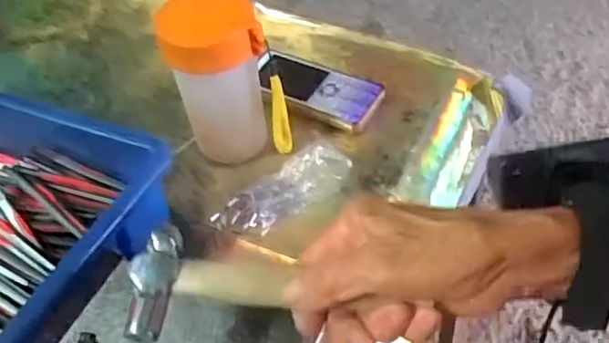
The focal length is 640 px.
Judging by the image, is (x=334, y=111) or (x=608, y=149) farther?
(x=334, y=111)

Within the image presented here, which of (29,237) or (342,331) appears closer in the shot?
(342,331)

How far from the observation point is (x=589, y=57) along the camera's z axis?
1392 millimetres

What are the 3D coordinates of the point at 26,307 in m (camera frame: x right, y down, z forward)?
(-0.172, 0.084, 0.398)

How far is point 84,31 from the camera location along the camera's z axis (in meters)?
0.667

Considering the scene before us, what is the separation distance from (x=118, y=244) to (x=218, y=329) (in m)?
0.101

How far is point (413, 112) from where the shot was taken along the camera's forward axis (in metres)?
0.556

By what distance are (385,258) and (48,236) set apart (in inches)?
10.38

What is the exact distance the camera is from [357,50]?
23.94 inches

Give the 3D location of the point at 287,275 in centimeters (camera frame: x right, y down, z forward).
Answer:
(-0.8, 5.1, 31.7)

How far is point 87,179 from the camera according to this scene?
18.93 inches

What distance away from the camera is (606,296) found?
0.989 feet

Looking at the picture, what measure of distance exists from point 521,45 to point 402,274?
4.325 feet

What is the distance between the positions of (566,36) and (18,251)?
4.411ft

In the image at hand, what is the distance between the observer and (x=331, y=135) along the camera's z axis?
0.547 metres

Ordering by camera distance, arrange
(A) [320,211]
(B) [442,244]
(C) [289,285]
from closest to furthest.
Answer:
(B) [442,244]
(C) [289,285]
(A) [320,211]

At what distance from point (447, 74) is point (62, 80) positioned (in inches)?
14.49

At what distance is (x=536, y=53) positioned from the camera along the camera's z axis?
1.422m

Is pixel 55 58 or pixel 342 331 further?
pixel 55 58

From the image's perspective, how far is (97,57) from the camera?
0.637m

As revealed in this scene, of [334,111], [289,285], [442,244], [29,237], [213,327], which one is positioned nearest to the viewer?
[442,244]

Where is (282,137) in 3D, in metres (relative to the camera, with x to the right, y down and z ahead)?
(-0.018, -0.027, 0.516)

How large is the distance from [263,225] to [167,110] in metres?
0.161
